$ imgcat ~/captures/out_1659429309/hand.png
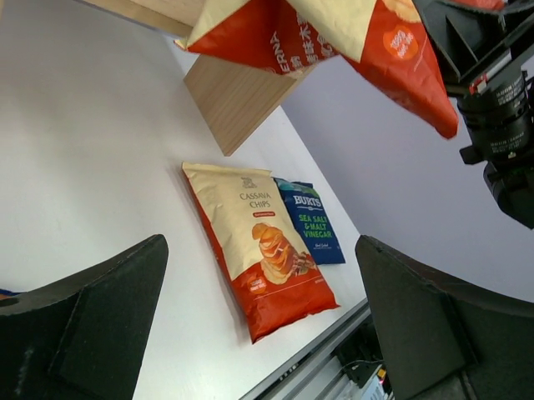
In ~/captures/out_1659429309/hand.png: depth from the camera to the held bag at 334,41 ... 23 cm
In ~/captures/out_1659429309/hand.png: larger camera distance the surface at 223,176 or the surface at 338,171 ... The surface at 338,171
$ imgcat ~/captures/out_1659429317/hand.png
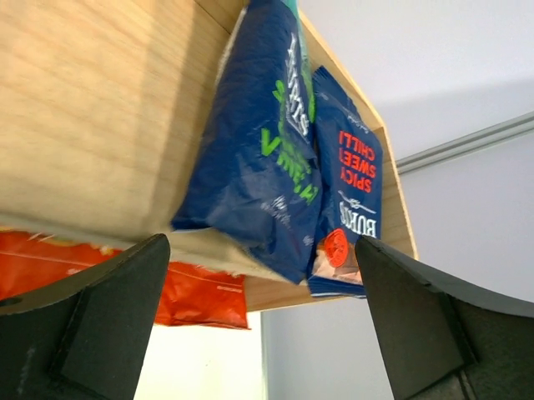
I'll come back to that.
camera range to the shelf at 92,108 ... 15 cm
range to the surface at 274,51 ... 19 cm
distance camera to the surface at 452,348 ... 8 cm
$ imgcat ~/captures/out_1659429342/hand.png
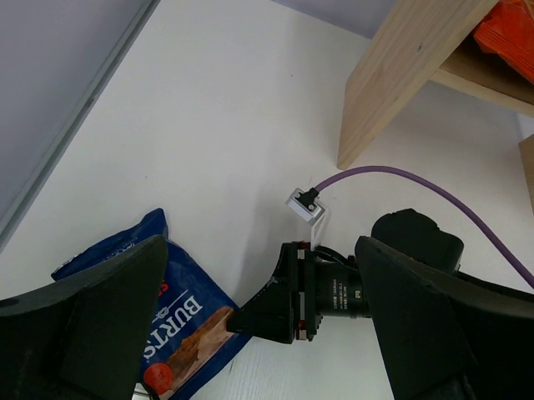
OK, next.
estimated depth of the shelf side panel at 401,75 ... 38 cm
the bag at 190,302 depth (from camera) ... 36 cm
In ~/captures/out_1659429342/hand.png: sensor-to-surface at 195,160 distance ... 46 cm
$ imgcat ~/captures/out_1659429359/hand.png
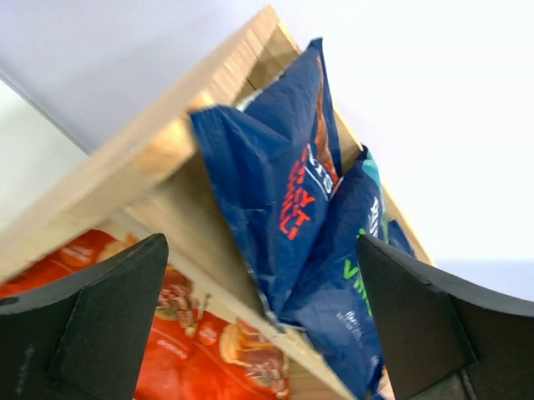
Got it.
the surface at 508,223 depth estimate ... 55 cm
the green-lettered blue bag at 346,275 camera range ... 23 cm
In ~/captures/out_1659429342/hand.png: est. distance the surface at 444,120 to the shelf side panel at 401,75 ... 32 cm
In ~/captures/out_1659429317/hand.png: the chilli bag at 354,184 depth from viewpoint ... 30 cm
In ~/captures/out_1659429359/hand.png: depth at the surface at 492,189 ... 51 cm
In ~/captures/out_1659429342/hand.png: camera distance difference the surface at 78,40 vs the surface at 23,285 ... 10 cm
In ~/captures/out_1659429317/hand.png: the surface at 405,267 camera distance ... 10 cm
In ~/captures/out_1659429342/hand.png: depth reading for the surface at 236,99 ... 53 cm
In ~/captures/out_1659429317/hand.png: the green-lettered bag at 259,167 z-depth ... 16 cm
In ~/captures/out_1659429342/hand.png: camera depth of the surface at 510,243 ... 54 cm
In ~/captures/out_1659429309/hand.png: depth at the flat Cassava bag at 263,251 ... 47 cm
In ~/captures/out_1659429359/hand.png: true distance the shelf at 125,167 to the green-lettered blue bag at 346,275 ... 16 cm
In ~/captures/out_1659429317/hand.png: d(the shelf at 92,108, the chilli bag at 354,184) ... 22 cm
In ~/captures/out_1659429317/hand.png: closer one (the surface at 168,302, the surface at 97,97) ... The surface at 97,97
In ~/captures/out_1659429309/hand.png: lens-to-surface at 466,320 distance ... 7 cm
